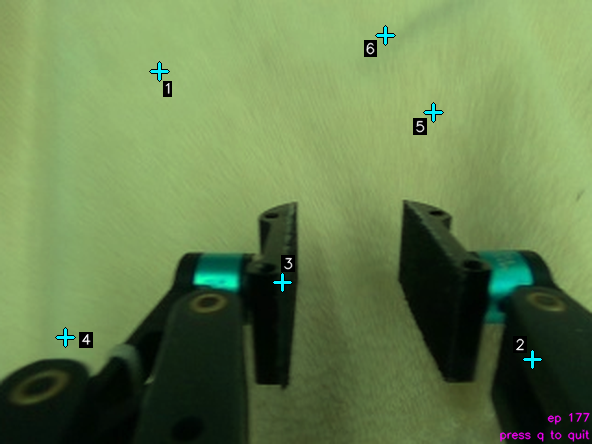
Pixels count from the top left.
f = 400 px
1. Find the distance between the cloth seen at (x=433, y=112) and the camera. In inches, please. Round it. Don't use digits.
seven inches
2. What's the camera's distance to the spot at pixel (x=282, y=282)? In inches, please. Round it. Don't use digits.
three inches
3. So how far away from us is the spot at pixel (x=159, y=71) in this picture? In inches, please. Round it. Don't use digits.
seven inches
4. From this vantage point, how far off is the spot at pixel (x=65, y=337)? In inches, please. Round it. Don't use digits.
six inches
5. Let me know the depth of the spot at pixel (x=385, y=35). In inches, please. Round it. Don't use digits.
seven inches
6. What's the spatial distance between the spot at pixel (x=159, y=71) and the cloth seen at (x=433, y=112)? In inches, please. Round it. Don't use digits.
five inches
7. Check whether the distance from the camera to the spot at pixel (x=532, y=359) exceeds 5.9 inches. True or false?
false
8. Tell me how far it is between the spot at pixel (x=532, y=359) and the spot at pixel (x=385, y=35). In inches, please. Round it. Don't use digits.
six inches
